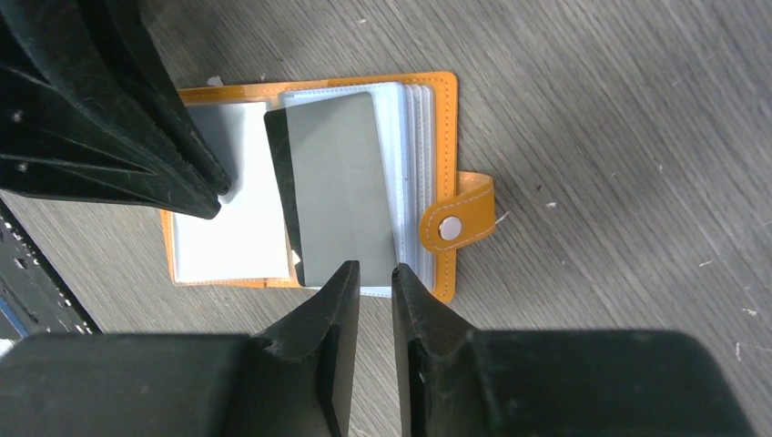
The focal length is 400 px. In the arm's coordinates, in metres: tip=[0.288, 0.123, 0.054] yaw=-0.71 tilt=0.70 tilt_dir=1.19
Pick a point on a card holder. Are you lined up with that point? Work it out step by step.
Card holder: pixel (457, 222)
Where the gripper would land if lowered straight down: (389, 252)
Gap right in the image ≈ 0.030 m
Gap up in the image ≈ 0.018 m
Image right, in the arm's axes = (cos(yaw), sin(yaw)) = (cos(-0.71), sin(-0.71)) = (0.758, -0.652)
Image up, in the arm's axes = (-sin(yaw), cos(yaw)) = (0.652, 0.758)
Move = gap right * image right + gap up * image up = 0.030 * (0.758, -0.652) + 0.018 * (0.652, 0.758) = (0.034, -0.006) m
Target = tip + move = (0.288, 0.123) + (0.034, -0.006) = (0.322, 0.117) m
Distance to move = sqrt(0.034^2 + (-0.006)^2) = 0.035 m
Lined up (within 0.02 m)? 0.035 >= 0.02, so no
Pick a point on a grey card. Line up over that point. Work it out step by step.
Grey card: pixel (344, 220)
Where the gripper would land if lowered straight down: (389, 252)
Gap right in the image ≈ -0.020 m
Gap up in the image ≈ 0.013 m
Image right, in the arm's axes = (cos(yaw), sin(yaw)) = (cos(-0.71), sin(-0.71)) = (0.758, -0.652)
Image up, in the arm's axes = (-sin(yaw), cos(yaw)) = (0.652, 0.758)
Move = gap right * image right + gap up * image up = -0.020 * (0.758, -0.652) + 0.013 * (0.652, 0.758) = (-0.007, 0.023) m
Target = tip + move = (0.288, 0.123) + (-0.007, 0.023) = (0.281, 0.146) m
Distance to move = sqrt((-0.007)^2 + 0.023^2) = 0.024 m
Already lined up (within 0.02 m)? 0.024 >= 0.02, so no
